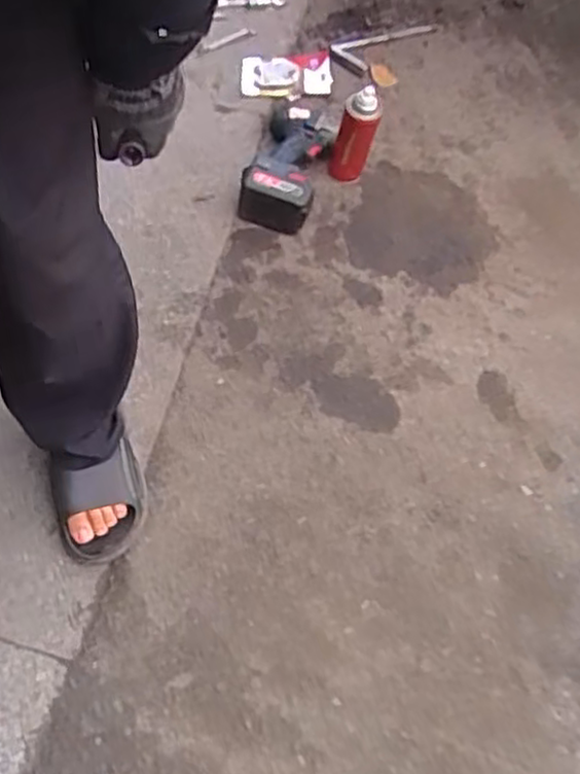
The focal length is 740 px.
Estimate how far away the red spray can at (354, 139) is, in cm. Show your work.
Endpoints: (370, 84), (343, 182)
True span ≈ 16.8 cm
Span in the image = √((370 - 343)² + (182 - 84)²) = 102 px
Distance from the camera = focal length × true span / span in the image = 740 × 16.8 / 102 = 121.9 cm
